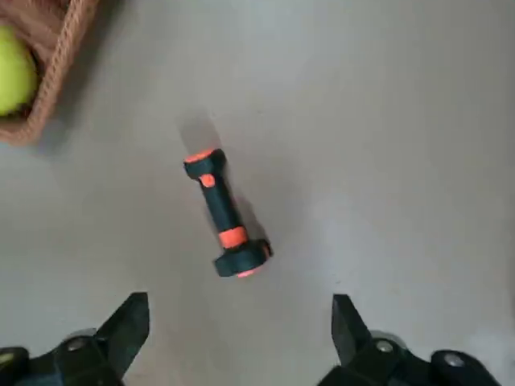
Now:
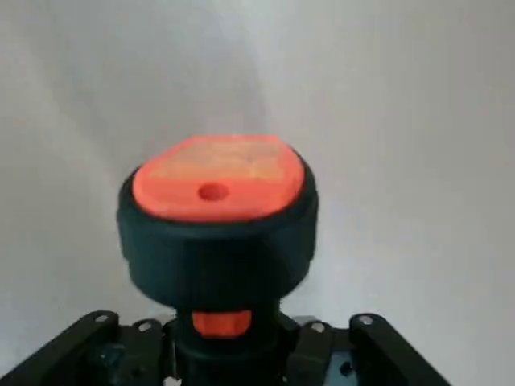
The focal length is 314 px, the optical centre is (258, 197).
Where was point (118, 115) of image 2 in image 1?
hidden
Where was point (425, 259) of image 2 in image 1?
[361, 244]
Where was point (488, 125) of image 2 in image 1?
[388, 170]
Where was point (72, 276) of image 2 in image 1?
[169, 249]
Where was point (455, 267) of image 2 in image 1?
[380, 249]
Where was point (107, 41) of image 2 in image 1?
[194, 136]
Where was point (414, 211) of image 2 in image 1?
[352, 216]
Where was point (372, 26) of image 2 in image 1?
[320, 124]
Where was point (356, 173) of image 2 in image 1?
[317, 195]
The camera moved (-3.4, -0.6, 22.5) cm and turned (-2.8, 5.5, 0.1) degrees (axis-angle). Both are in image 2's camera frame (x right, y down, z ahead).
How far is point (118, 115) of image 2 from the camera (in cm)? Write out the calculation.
In image 1: hidden, so can't triangulate
Depth by eye ~ 21.5 cm
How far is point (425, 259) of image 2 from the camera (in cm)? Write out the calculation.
In image 1: (361, 244)
Lens distortion: small
With the camera's turn undone = (361, 244) rotated by (2.8, -5.5, -0.1) degrees = (328, 227)
Disparity in x = 328 - 425 = -97 px
Pixels from centre = 328 - 258 = 70 px
Depth = (focal length * move right - pixels from centre * move ahead) / disparity = (314 * (-3.4) - 70 * 22.5) / (-97) = (-1067.6 - 1575) / (-97) = -2642.6 / (-97) = 27.2 cm
